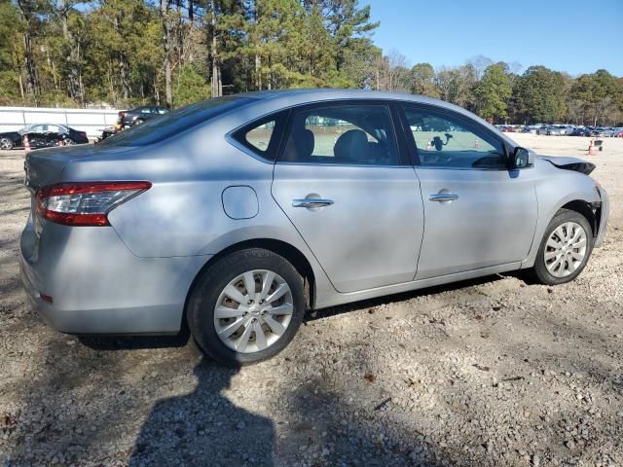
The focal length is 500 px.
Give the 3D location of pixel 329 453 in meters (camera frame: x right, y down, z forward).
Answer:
(0.09, 1.04, 2.35)

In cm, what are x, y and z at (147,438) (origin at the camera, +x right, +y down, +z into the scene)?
(-80, 100, 244)

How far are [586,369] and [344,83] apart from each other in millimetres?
50064

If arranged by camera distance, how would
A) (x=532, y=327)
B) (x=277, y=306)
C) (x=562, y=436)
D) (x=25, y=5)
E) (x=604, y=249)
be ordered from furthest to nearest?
1. (x=25, y=5)
2. (x=604, y=249)
3. (x=532, y=327)
4. (x=277, y=306)
5. (x=562, y=436)

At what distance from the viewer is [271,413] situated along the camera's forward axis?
8.71ft

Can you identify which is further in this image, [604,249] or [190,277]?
[604,249]

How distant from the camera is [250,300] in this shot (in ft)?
9.87

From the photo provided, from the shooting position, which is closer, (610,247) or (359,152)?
(359,152)

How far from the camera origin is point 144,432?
2482 mm

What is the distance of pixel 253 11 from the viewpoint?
42031 millimetres

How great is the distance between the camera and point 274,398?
2799 millimetres

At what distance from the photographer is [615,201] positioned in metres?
9.41

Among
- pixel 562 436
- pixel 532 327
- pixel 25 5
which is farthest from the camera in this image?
pixel 25 5

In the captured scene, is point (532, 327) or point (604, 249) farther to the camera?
point (604, 249)

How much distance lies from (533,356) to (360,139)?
1.85 m

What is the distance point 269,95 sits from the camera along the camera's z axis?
3322 millimetres

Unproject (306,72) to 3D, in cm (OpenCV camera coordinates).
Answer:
(-51, -1532, 4738)

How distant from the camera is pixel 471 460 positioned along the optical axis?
2.32 m

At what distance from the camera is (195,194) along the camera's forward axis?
273cm

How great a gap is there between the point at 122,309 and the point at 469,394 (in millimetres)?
2005

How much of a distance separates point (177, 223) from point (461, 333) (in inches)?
86.5

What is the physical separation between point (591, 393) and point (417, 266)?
1.31 metres

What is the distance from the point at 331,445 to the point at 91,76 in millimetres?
52480
